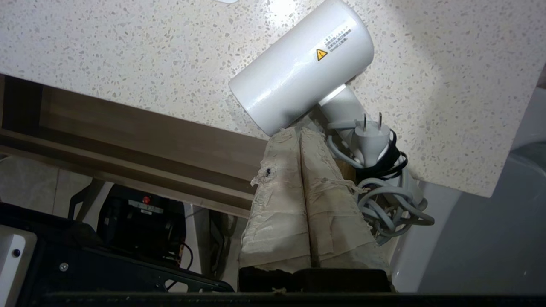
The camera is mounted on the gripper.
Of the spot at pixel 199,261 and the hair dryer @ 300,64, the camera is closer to the hair dryer @ 300,64.
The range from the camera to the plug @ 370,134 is 9.4 inches.
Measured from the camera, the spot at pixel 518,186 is 35.6 inches away.
